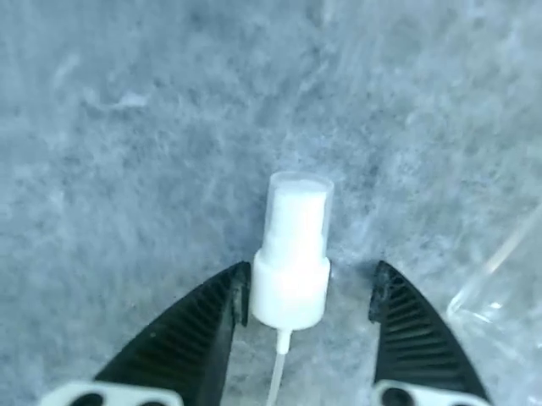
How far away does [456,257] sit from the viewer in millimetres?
119

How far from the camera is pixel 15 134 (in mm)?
107

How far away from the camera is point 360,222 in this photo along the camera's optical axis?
11.5 cm

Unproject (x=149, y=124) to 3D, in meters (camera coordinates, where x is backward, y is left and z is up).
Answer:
(-0.106, 0.036, 0.022)

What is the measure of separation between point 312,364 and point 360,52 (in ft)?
0.334

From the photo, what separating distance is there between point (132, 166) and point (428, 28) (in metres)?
0.088

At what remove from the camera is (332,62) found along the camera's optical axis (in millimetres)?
100

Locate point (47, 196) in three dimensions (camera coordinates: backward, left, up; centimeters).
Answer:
(-11.3, 6.8, 0.2)

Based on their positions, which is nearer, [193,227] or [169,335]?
[169,335]

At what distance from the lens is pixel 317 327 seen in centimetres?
12.8

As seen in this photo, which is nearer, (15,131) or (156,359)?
(156,359)

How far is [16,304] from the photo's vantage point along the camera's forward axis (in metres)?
0.126

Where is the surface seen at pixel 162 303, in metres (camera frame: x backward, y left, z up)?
(-0.125, 0.039, -0.033)

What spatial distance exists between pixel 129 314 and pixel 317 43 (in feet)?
0.334

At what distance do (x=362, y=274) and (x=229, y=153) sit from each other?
0.184 feet

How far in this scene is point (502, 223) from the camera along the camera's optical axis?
11.5 centimetres

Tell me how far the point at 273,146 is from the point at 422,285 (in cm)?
6.5

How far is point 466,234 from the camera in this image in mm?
116

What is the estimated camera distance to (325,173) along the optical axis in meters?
0.110

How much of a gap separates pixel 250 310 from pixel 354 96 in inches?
2.89

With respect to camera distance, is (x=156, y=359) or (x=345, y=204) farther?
(x=345, y=204)
